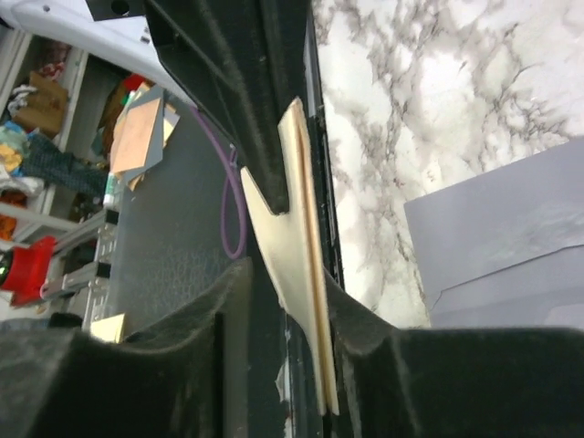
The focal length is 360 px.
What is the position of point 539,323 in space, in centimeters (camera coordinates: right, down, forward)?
(18.0, 7.5, 26.0)

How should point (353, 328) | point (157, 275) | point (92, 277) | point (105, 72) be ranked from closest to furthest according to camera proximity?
1. point (353, 328)
2. point (157, 275)
3. point (92, 277)
4. point (105, 72)

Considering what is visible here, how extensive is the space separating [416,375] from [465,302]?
0.982ft

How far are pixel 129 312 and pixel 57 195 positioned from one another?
1723mm

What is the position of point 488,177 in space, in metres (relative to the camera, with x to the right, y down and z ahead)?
(0.172, -0.039, 0.315)

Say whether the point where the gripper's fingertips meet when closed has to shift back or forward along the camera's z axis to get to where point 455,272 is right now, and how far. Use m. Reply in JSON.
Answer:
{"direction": "forward", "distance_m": 0.159}

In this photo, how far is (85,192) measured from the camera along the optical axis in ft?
6.123

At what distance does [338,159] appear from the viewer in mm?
430

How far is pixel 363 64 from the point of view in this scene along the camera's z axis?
452 mm

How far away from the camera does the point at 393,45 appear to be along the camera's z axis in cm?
42.9

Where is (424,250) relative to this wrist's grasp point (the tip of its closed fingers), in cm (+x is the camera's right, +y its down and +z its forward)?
(12.6, 0.7, 18.2)

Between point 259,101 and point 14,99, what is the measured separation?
2.344m

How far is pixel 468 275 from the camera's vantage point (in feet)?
0.986

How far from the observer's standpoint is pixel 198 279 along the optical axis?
0.526 metres

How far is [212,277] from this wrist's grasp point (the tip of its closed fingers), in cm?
38.0

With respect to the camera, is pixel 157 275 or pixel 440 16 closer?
pixel 440 16

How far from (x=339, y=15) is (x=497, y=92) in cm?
27.7

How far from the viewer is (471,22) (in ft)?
1.222

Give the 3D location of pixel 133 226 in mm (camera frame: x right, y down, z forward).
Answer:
(-317, 10, 702)

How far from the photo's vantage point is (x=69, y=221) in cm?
201.4

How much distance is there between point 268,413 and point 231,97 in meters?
0.369

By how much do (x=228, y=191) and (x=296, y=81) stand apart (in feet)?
1.494

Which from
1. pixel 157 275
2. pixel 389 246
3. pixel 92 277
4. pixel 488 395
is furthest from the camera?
pixel 92 277

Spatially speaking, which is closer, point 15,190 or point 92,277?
point 92,277

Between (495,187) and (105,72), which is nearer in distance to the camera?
(495,187)

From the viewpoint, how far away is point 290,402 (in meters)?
0.370

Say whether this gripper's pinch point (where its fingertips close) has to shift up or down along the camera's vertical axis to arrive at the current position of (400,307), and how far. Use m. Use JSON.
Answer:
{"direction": "down", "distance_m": 0.061}
